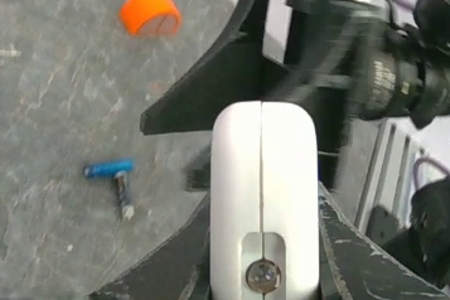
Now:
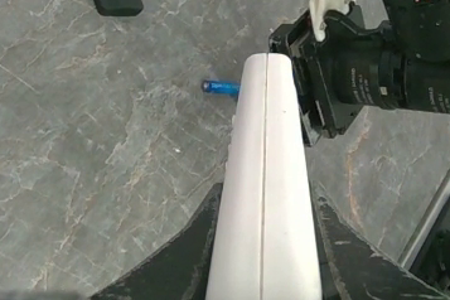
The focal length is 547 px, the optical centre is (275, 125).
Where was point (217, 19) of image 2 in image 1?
[86, 100]
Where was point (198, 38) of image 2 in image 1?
[69, 124]
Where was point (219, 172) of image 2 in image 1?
[123, 257]
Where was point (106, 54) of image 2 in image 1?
out of view
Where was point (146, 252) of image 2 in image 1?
out of view
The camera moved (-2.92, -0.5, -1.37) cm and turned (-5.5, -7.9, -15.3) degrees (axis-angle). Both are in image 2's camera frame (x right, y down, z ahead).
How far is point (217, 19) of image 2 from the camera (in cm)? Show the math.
Same point in image 1: (86, 100)
Lens distortion: small
Without the rotation = (86, 100) rotated by (5.5, 7.9, 15.3) degrees = (184, 11)
Parallax in x = 184 - 217 = -33 px
Pixels from centre = 184 - 275 = -91 px
Depth = (focal length × move right - pixels from centre × move ahead) / parallax = (547 × (-2.92) - (-91) × (-1.37)) / (-33) = (-1597.24 - 124.67) / (-33) = -1721.91 / (-33) = 52.2 cm
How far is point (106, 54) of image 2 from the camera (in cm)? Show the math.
Same point in image 1: out of view, so can't triangulate
Depth by eye ≈ 42.0 cm
